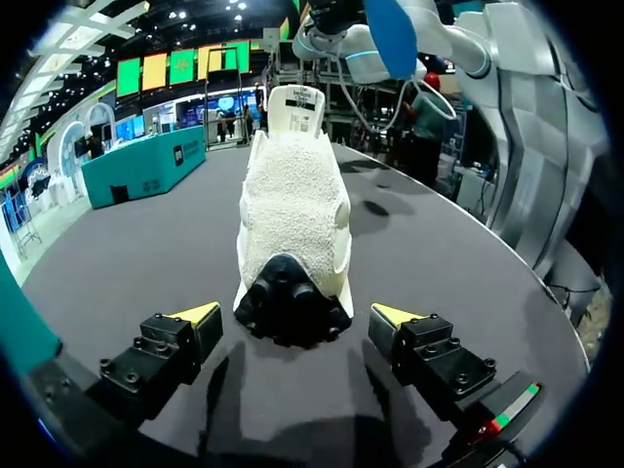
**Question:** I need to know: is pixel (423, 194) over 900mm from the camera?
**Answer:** Nope.

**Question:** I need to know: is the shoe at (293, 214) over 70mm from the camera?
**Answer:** Yep.

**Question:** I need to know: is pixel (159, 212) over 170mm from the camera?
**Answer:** Yep.

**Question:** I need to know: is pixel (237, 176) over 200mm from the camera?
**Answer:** Yep.

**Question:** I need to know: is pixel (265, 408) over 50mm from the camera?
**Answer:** Yep.

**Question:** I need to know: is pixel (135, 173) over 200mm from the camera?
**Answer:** Yep.

